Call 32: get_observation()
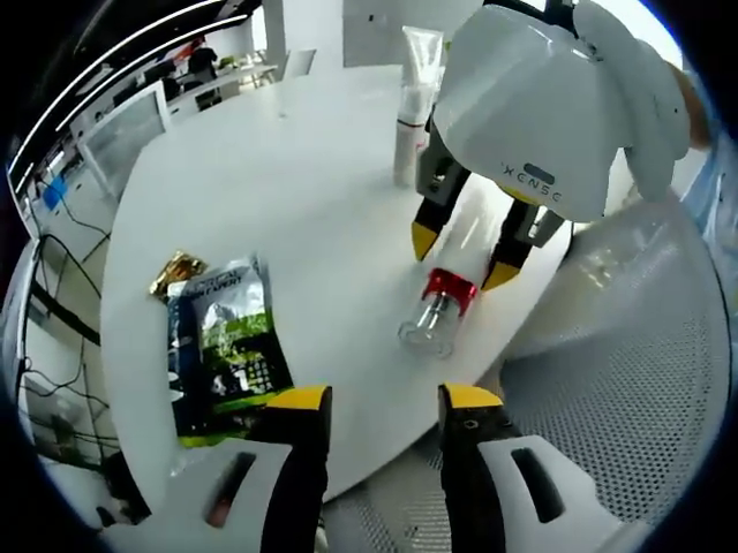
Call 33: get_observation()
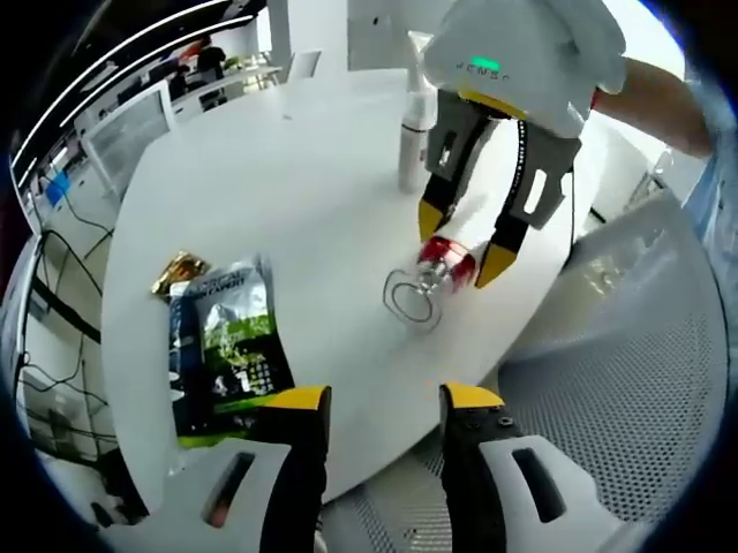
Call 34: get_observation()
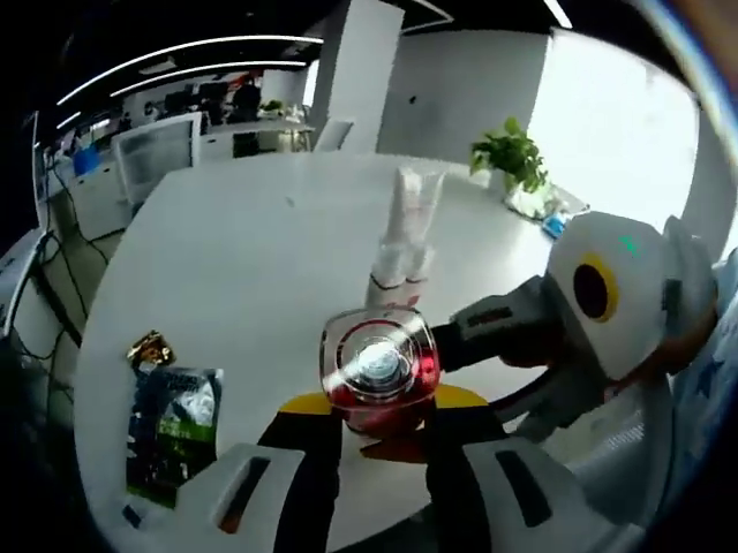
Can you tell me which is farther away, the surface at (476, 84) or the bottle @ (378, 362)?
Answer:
the surface at (476, 84)
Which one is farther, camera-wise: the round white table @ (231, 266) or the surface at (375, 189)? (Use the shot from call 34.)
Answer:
the surface at (375, 189)
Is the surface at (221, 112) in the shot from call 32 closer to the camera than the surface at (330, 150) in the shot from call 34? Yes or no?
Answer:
yes
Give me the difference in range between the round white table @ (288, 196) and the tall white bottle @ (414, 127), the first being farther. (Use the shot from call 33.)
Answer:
6.6 cm
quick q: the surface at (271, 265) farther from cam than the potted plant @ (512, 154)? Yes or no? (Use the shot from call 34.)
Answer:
no
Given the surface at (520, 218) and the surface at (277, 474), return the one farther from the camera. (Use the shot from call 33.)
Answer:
the surface at (520, 218)
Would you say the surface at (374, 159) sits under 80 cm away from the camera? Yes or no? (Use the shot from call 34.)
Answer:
no
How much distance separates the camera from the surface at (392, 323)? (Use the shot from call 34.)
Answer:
8.6 cm
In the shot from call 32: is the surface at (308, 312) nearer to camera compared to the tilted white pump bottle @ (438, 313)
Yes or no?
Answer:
no
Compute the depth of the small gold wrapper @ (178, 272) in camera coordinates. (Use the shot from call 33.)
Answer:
20.4 cm
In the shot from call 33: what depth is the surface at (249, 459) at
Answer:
5.1 cm
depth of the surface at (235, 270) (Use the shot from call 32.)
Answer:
20.3 cm
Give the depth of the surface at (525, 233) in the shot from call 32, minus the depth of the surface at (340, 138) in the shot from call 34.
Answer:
-160.7 cm
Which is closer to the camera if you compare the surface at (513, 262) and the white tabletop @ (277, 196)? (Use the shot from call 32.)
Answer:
the surface at (513, 262)
